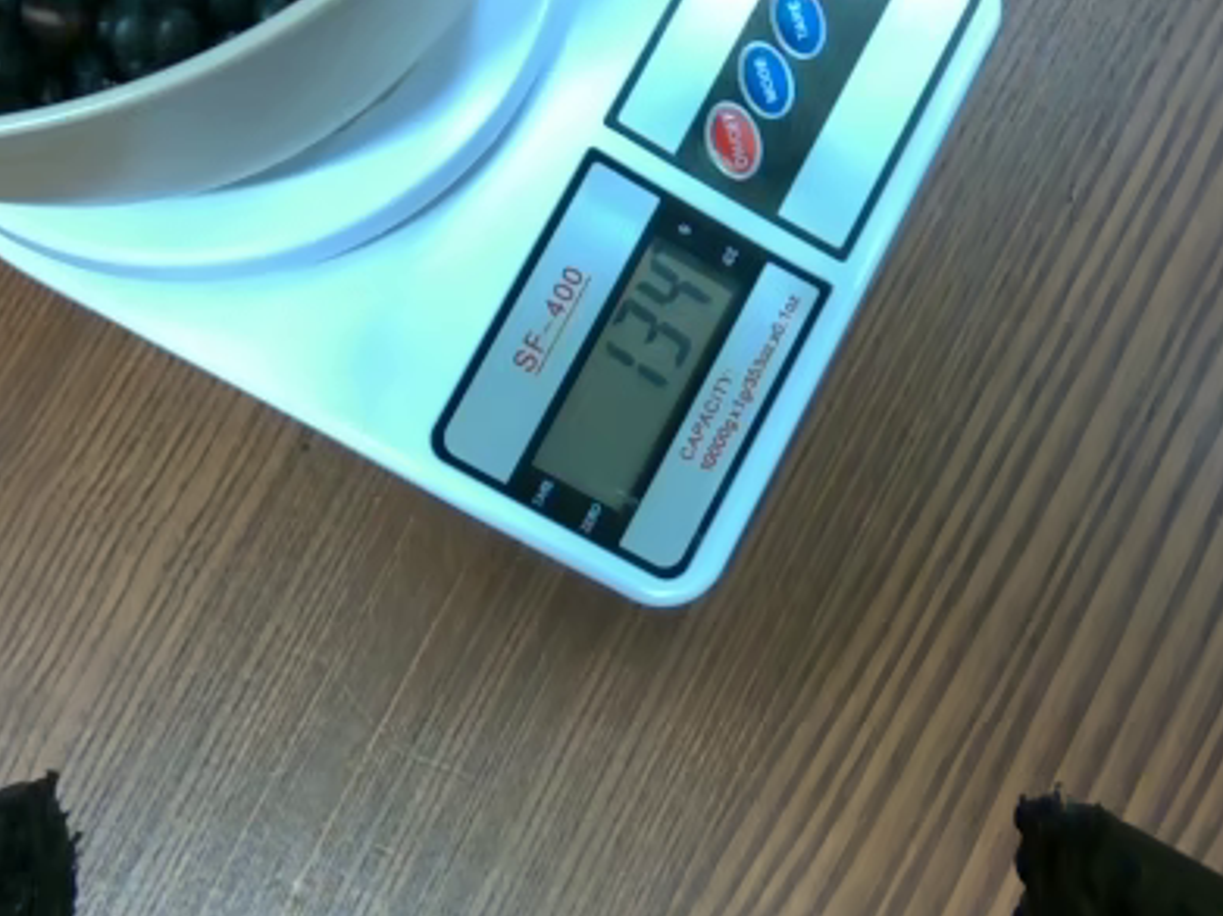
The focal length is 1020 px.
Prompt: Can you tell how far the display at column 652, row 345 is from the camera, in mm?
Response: 200 mm.

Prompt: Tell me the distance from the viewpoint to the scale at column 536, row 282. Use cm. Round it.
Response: 20 cm.

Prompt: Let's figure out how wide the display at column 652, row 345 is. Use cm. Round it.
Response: 2 cm.

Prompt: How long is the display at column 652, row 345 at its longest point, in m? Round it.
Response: 0.05 m.

